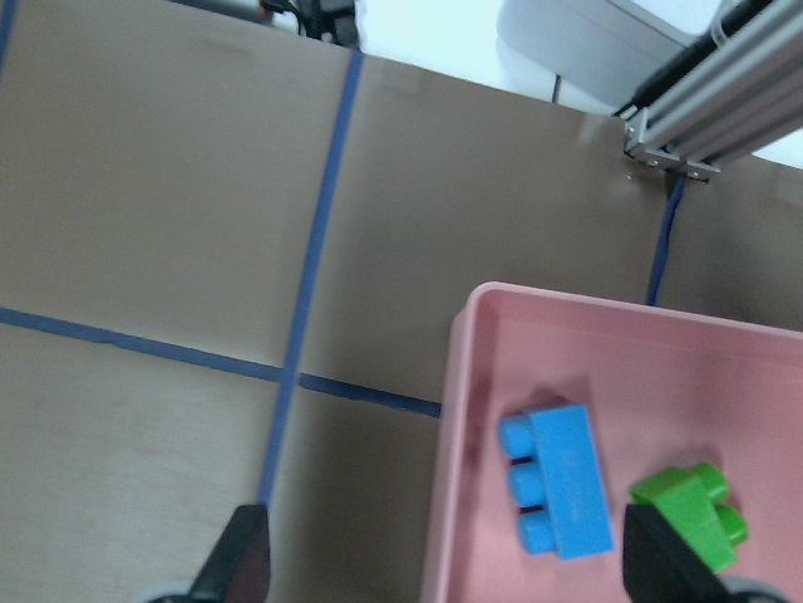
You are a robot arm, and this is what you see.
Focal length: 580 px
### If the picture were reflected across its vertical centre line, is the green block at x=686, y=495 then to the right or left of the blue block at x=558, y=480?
left

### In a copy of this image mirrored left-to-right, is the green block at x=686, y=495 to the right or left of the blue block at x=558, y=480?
left

